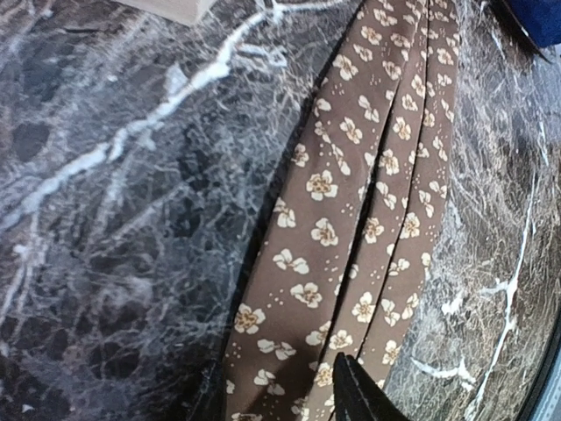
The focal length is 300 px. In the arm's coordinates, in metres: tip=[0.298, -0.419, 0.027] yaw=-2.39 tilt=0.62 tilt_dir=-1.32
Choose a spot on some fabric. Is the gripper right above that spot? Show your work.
Fabric: pixel (336, 284)
Where the gripper would land: (275, 366)
Offset right in the picture ≈ 0.023 m
Offset up in the picture ≈ 0.028 m
Picture right, in the arm's axes = (cos(yaw), sin(yaw)) = (cos(-2.39), sin(-2.39)) = (-0.731, -0.683)
Picture up, in the arm's axes = (-sin(yaw), cos(yaw)) = (0.683, -0.731)
Move = offset right · picture right + offset up · picture up = 0.023 · (-0.731, -0.683) + 0.028 · (0.683, -0.731) = (0.002, -0.036) m
Goal = tip + move = (0.298, -0.419) + (0.002, -0.036) = (0.300, -0.455) m
Distance to move = √(0.002² + (-0.036)²) = 0.036 m
Lined up (within 0.02 m)? 0.036 ≥ 0.02, so no
